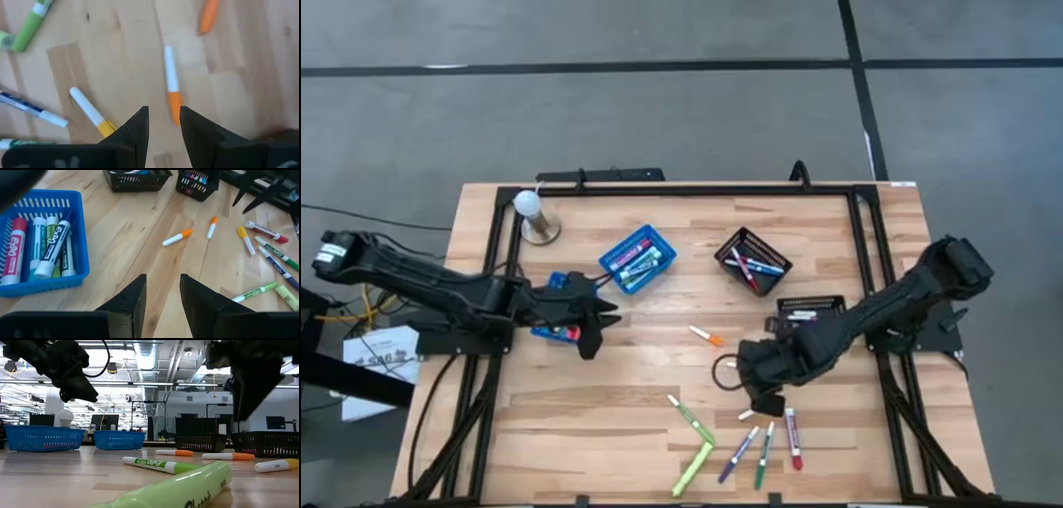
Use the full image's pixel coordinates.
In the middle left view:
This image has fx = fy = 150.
Q: What's the approach-axis offset to the markers @ 51,244 from the fingertips? Answer in a sentence.
A: In the gripper's forward direction, the gap from the tips to the markers @ 51,244 measures 9.8 cm.
Q: The gripper must shift which way to line up with the blue basket @ 80,225, left or right? Answer in a sentence.
A: In the photo, the blue basket @ 80,225 is found to the left of the gripper.
Q: image from the wrist: is it up or down to get on the blue basket @ 80,225
Answer in a sentence.
A: In the gripper's camera frame, the direction toward the blue basket @ 80,225 is up.
